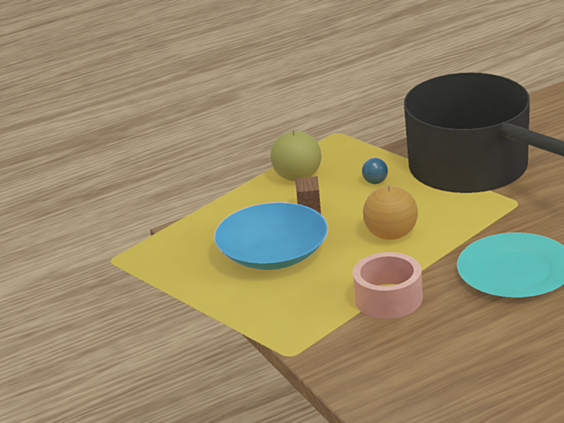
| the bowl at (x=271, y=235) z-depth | 2.32 meters |
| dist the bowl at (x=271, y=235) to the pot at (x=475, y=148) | 0.34 meters |
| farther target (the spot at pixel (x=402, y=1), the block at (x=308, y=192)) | the spot at pixel (x=402, y=1) |
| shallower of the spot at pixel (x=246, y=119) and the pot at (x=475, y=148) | the pot at (x=475, y=148) |
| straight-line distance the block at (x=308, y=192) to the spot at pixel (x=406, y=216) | 0.17 meters |
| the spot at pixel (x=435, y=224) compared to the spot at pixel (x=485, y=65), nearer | the spot at pixel (x=435, y=224) |
